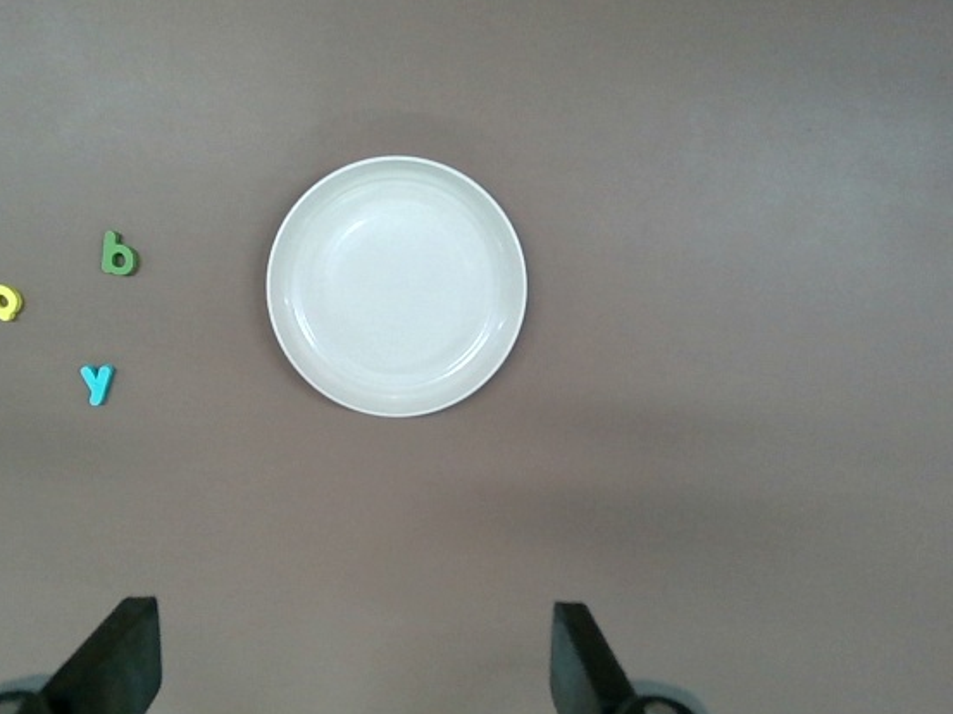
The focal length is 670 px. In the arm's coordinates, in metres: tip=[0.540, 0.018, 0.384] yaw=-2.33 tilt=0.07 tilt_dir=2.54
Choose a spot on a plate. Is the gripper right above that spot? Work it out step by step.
Plate: at (395, 266)
Spot straight below the gripper: (382, 358)
Gap right in the image ~ 0.012 m
Gap up in the image ~ 0.073 m
Image right, in the arm's axes = (cos(yaw), sin(yaw)) = (cos(-2.33), sin(-2.33)) = (-0.688, -0.725)
Image up, in the arm's axes = (-sin(yaw), cos(yaw)) = (0.725, -0.688)
Move = gap right * image right + gap up * image up = 0.012 * (-0.688, -0.725) + 0.073 * (0.725, -0.688) = (0.045, -0.059) m
Goal = tip + move = (0.540, 0.018) + (0.045, -0.059) = (0.585, -0.041) m
Distance to move = sqrt(0.045**2 + (-0.059)**2) = 0.074 m
Lined up (within 0.02 m)? 0.074 >= 0.02, so no
